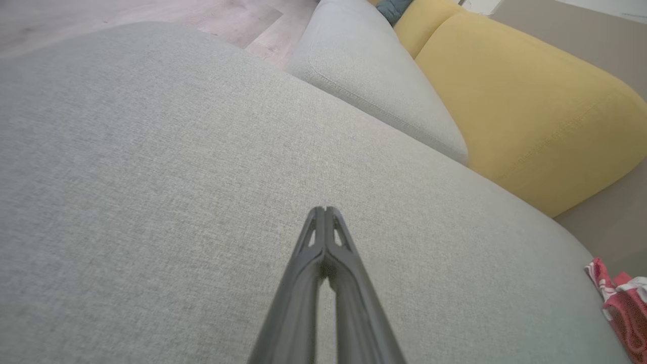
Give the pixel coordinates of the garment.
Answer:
(625,304)

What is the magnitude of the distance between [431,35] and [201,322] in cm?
180.2

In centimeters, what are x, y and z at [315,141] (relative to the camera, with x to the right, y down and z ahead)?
(-0.9, -5.8, 28.1)

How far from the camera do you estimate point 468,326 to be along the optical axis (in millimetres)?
215

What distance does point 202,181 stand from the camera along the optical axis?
0.186 m

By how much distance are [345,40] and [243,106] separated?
2.100 ft

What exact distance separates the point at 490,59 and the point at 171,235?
1114mm

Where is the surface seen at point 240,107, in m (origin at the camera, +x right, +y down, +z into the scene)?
(-0.089, -0.092, 0.263)

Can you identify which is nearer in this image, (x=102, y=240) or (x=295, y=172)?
(x=102, y=240)

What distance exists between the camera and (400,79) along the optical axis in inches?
28.68

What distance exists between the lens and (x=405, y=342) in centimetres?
18.0

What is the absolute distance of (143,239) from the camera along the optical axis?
0.145 meters

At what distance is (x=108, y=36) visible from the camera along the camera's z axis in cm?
26.0

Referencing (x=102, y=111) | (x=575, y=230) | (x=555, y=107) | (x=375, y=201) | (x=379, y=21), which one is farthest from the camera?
(x=379, y=21)

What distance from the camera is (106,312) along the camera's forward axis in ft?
0.387

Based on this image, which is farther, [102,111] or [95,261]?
[102,111]

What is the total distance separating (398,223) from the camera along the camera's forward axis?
0.834 ft

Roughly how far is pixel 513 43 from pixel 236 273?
1119 millimetres
